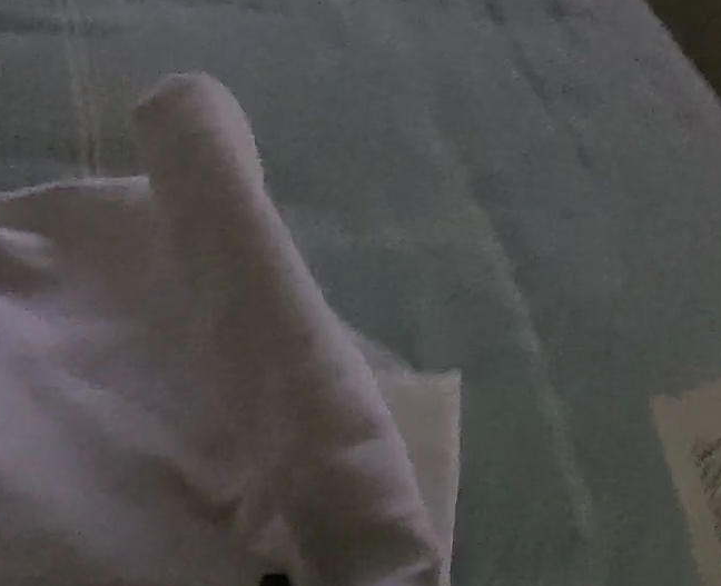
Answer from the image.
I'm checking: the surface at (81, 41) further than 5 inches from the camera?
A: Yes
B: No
A
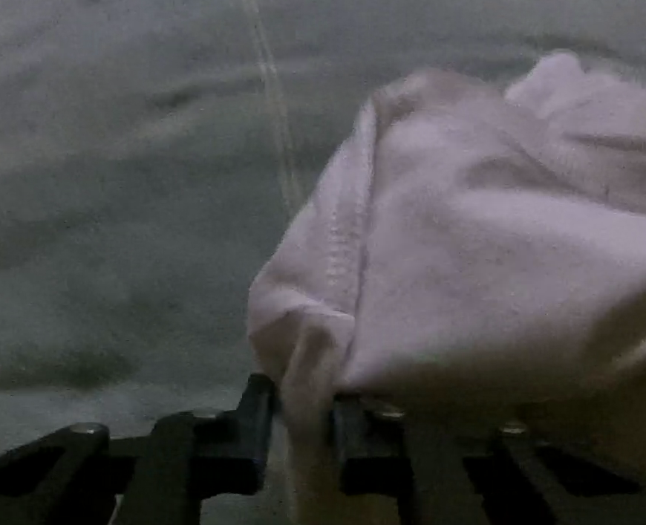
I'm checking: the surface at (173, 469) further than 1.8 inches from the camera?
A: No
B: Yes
B
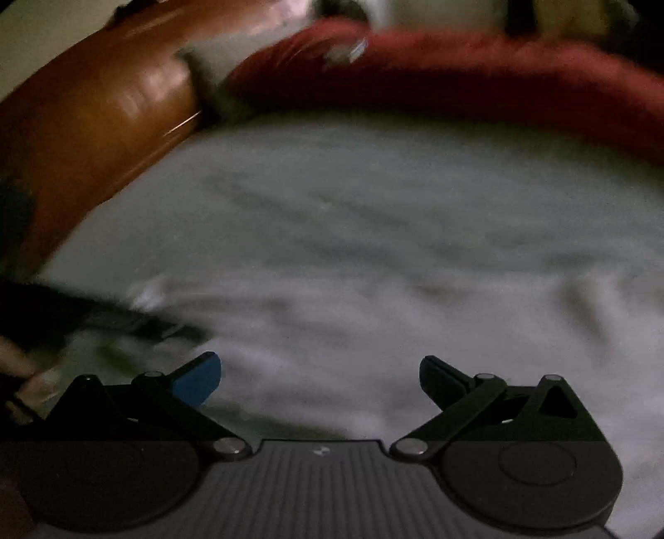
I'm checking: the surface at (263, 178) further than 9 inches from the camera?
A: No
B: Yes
B
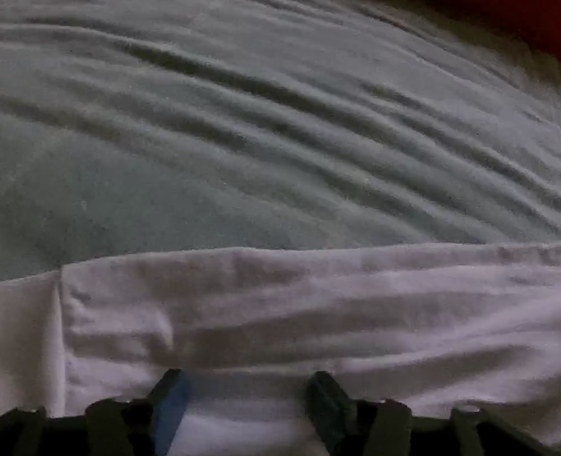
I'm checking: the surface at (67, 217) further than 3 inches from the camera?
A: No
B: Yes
B
